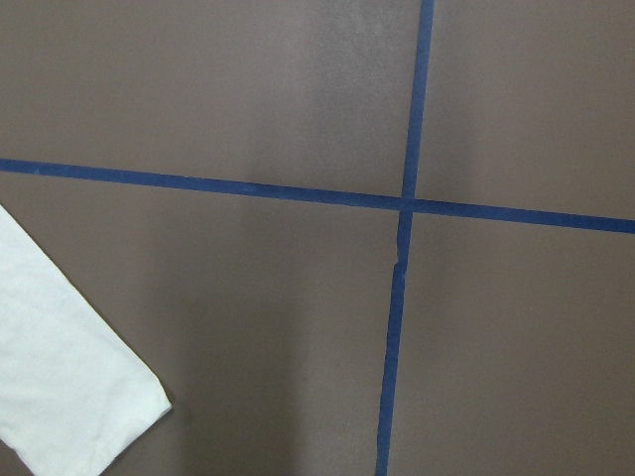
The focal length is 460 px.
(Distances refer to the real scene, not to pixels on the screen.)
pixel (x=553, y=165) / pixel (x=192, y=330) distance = 29.9 centimeters
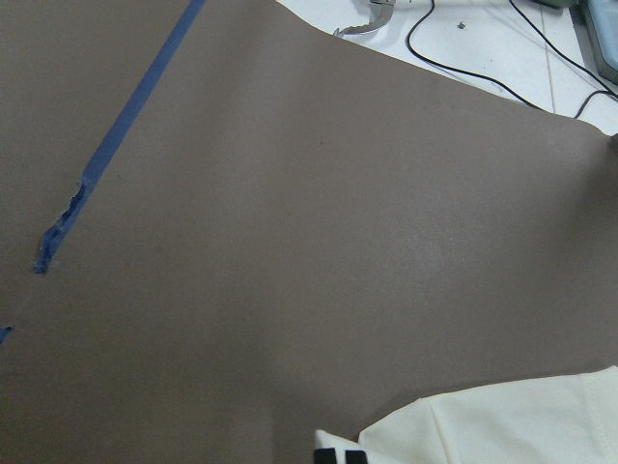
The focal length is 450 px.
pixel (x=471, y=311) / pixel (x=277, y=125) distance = 17.2 centimeters
